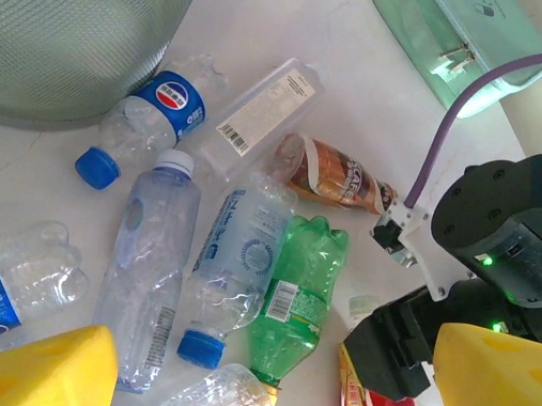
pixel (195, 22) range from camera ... 0.455 m.
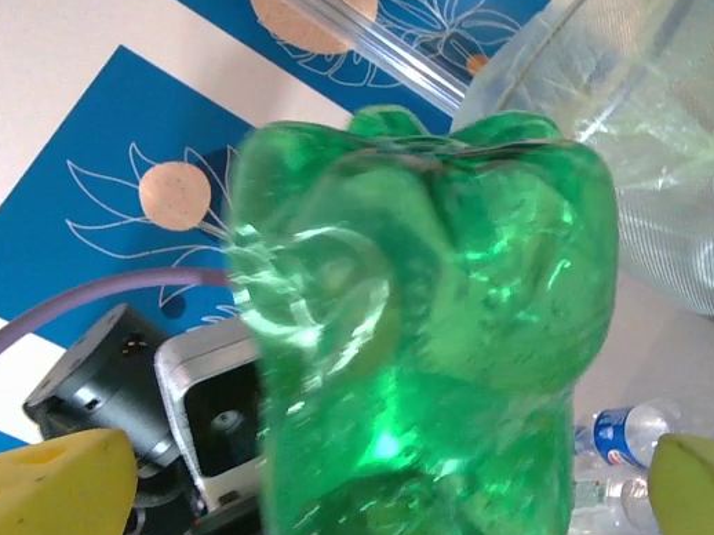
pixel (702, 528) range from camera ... 0.078 m.
